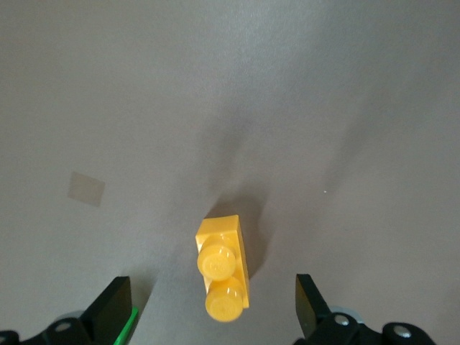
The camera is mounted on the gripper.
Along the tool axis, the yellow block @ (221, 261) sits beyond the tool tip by 0.022m.
